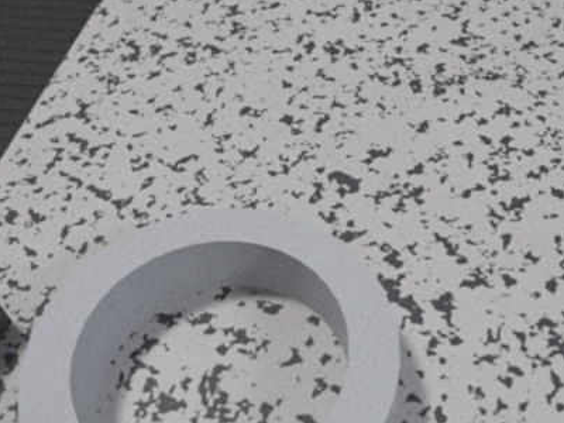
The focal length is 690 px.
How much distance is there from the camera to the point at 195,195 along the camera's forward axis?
0.259 m

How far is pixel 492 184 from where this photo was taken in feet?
0.817

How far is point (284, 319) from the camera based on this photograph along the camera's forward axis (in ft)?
0.718

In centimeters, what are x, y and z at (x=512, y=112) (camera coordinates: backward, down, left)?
(-27.4, -4.0, -9.3)

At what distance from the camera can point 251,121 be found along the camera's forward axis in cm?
28.4

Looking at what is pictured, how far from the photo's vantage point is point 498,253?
228 mm

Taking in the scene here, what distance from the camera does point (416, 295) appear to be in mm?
220

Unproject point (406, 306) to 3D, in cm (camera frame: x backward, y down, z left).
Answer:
(-21.7, 3.1, -4.0)

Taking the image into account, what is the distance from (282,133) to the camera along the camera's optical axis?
0.911 feet

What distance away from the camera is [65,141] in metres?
0.286

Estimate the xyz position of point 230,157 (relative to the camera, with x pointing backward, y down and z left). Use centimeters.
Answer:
(-27.1, -2.1, 2.0)

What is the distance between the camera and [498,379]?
197 mm
